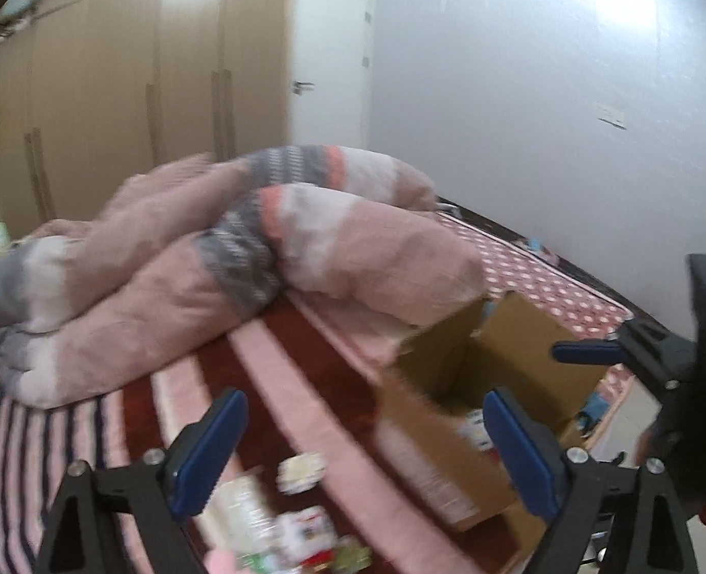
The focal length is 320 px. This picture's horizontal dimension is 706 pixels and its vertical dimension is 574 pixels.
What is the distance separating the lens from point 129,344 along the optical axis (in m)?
0.404

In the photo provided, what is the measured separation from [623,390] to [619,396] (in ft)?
0.066

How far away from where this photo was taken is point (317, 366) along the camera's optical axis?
44.2 centimetres

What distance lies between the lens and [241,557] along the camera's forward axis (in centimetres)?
20.5

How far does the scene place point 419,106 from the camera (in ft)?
7.365

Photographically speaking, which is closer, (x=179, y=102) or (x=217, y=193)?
(x=217, y=193)

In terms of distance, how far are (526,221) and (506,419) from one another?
7.006ft

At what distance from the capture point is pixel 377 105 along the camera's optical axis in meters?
2.641

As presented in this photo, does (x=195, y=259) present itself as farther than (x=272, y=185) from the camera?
No

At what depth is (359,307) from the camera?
560mm

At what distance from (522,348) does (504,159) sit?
6.479ft

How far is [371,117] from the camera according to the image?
277.0cm

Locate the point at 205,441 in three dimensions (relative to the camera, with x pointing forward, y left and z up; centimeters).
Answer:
(8.5, 4.9, -4.9)

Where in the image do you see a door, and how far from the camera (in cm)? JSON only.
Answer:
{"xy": [330, 63], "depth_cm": 228.4}

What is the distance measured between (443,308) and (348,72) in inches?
111.88

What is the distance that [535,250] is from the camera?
164.1 cm

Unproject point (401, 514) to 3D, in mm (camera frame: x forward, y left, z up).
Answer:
(268, -49, -243)

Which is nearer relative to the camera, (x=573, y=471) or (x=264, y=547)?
(x=573, y=471)
